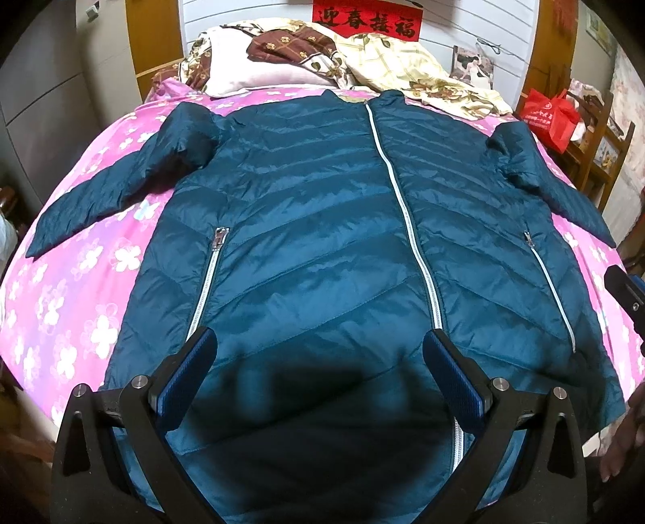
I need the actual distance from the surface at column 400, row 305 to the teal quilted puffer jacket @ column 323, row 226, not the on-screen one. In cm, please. 9.6 cm.
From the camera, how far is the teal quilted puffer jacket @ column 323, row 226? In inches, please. 8.5 in.
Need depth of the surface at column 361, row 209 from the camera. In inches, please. 9.1 in.
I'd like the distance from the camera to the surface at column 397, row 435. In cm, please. 11.7 cm.
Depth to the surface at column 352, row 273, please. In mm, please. 186 mm.
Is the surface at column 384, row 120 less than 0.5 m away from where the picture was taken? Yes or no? Yes.
